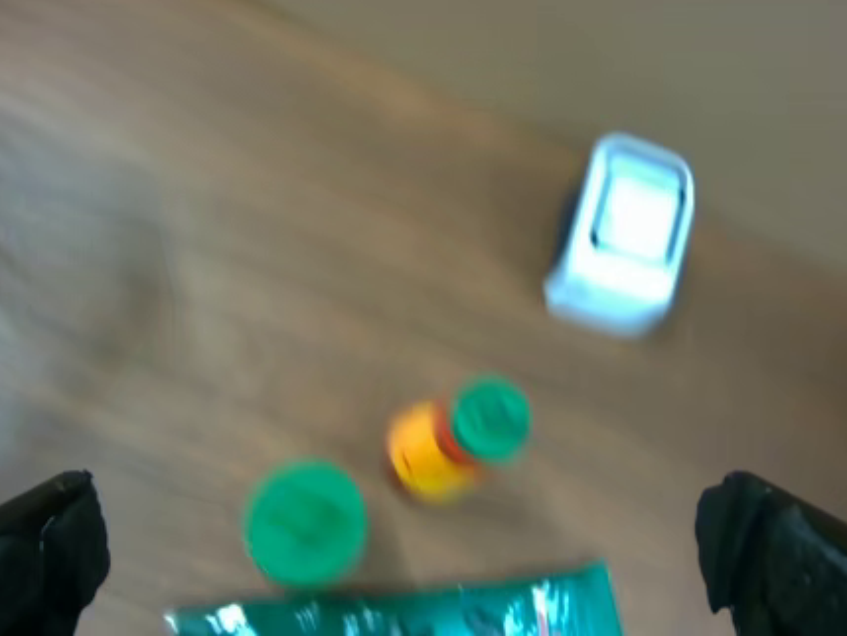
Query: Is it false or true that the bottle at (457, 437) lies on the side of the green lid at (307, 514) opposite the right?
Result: false
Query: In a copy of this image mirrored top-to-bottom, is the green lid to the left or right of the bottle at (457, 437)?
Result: left
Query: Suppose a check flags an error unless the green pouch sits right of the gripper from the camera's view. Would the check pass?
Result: yes
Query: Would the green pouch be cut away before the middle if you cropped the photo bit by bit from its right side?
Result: yes
